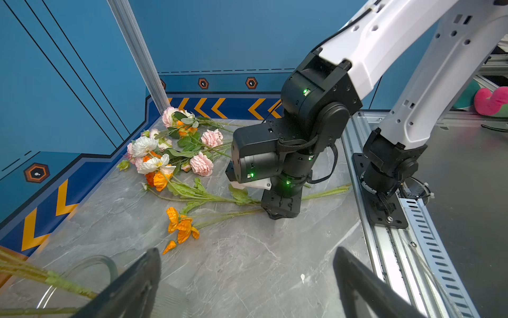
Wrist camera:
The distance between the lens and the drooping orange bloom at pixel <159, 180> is 43 cm.
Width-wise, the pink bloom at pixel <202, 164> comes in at 7 cm.
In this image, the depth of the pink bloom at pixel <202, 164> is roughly 49 cm.
